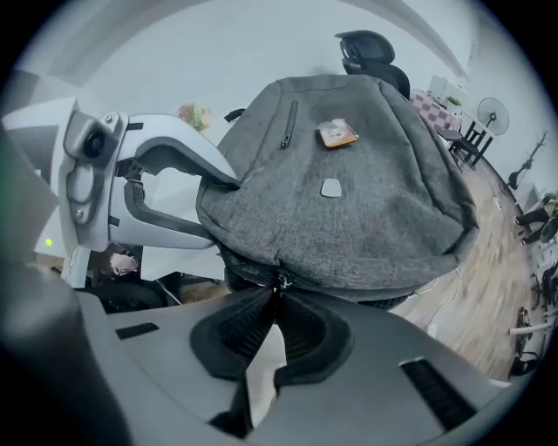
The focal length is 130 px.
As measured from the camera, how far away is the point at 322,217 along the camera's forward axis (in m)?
0.12

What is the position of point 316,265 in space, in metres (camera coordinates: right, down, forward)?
(0.028, 0.031, 0.087)

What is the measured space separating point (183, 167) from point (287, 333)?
6.64 inches

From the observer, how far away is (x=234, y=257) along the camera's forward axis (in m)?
0.11

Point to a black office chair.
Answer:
[370, 47]

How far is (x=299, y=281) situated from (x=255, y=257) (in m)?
0.04

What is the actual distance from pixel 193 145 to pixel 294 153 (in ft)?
0.37

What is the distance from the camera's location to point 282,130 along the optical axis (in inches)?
6.78

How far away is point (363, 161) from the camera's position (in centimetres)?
13.4

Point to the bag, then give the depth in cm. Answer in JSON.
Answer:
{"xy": [349, 209], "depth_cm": 11.8}

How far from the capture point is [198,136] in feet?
0.30

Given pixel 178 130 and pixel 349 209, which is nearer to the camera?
pixel 178 130

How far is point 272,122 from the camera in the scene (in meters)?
0.18

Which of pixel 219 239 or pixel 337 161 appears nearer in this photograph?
pixel 219 239

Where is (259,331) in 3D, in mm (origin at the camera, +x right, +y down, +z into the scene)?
(-13, 82, 80)

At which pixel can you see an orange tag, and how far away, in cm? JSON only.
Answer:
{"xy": [336, 132], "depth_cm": 14.5}

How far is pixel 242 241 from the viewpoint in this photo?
0.10 m

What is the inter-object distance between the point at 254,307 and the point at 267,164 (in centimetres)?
14.2

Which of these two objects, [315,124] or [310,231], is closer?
[310,231]

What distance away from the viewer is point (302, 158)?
151 millimetres
